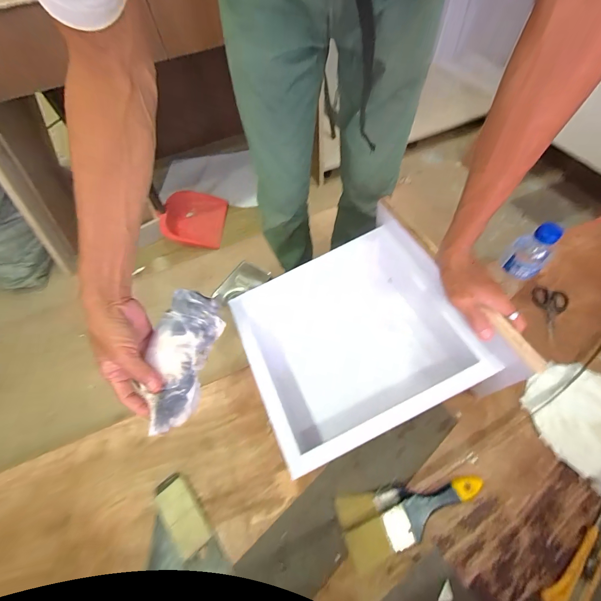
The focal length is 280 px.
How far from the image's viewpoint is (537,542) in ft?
1.36

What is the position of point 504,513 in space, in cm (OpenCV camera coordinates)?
(31.1, 32.4, 43.5)

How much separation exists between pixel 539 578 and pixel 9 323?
5.180ft

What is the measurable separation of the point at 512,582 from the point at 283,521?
1.073 feet

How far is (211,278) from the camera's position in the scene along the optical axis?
3.812 feet

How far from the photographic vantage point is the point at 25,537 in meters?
0.43

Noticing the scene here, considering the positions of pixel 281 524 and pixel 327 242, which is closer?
pixel 281 524

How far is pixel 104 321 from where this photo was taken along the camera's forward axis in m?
0.33

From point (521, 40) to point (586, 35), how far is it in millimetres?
48

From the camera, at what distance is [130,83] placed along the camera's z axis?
292 millimetres

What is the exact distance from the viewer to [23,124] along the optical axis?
1.07 m

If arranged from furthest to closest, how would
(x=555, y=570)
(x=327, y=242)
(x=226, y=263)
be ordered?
(x=327, y=242) > (x=226, y=263) > (x=555, y=570)

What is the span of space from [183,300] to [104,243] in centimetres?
11.6

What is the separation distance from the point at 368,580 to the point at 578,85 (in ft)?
1.94

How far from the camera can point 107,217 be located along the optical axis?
0.32 meters

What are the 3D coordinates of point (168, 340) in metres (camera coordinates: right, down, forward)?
(-0.173, 0.052, 0.374)

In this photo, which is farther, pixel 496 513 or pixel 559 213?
pixel 559 213

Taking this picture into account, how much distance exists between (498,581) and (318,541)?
25.2 cm

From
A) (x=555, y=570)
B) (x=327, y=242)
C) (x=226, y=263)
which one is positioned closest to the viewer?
(x=555, y=570)

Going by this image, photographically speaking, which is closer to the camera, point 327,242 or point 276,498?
point 276,498

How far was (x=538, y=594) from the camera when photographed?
15.11 inches

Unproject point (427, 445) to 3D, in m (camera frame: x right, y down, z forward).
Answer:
(0.214, 0.244, 0.480)

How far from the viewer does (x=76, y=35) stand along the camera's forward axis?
251mm
